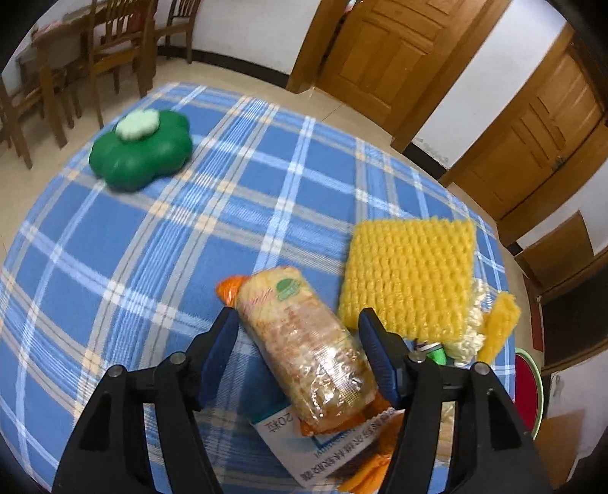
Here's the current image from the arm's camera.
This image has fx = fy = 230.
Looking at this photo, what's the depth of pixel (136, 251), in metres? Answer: 0.124m.
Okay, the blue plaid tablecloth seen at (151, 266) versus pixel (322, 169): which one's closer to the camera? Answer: The blue plaid tablecloth seen at (151, 266).
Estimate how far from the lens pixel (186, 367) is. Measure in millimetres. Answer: 69mm.
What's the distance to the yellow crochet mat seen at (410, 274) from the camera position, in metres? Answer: 0.124m.
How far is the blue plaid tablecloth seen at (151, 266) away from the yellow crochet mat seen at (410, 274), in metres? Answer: 0.156m.
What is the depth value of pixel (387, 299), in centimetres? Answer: 12.3cm.
